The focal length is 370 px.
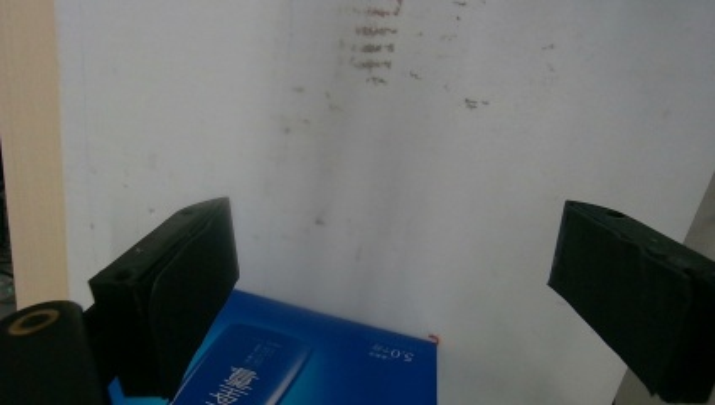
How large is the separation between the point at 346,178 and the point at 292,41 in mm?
107

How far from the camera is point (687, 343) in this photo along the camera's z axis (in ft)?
0.199

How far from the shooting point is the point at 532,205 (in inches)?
10.32

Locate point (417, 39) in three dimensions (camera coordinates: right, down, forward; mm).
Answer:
(41, -112, 251)

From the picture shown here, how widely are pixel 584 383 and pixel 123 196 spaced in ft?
1.369

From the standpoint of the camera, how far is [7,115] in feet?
1.140

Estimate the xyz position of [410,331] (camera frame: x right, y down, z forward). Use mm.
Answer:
(44, 106, 302)

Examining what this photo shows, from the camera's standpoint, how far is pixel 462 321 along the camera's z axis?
292 mm

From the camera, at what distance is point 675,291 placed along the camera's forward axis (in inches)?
2.39

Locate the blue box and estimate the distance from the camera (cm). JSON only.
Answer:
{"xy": [322, 365], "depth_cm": 25.3}

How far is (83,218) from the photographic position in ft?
1.113

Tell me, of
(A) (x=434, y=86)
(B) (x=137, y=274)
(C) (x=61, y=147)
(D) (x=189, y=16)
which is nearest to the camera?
(B) (x=137, y=274)

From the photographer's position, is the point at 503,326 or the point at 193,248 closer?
the point at 193,248

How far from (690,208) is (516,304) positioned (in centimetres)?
13.2

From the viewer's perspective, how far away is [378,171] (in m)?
0.277

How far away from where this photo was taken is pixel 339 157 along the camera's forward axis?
28.0 cm

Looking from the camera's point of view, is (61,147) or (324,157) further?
(61,147)

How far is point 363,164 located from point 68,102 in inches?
10.35
